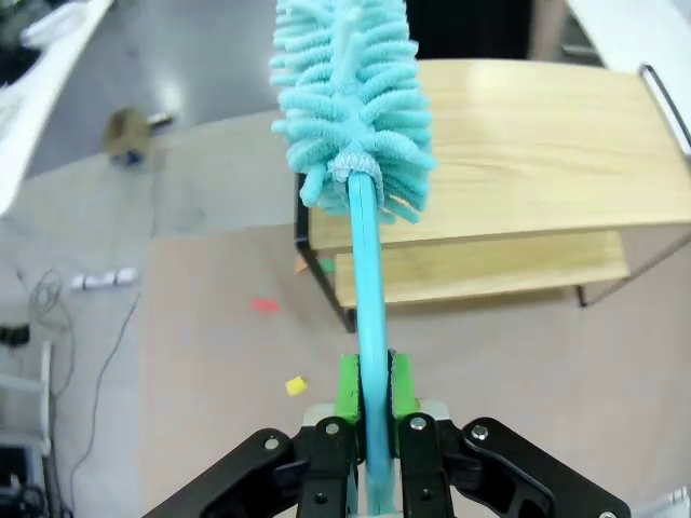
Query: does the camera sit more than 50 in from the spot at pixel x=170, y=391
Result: No.
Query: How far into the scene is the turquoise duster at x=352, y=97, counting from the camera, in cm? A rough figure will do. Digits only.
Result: 14
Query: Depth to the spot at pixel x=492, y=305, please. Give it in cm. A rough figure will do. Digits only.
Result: 61
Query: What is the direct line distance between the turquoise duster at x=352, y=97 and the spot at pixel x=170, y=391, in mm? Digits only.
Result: 629
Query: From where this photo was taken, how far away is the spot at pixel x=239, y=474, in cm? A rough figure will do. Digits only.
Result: 9
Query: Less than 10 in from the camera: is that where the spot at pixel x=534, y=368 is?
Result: No.
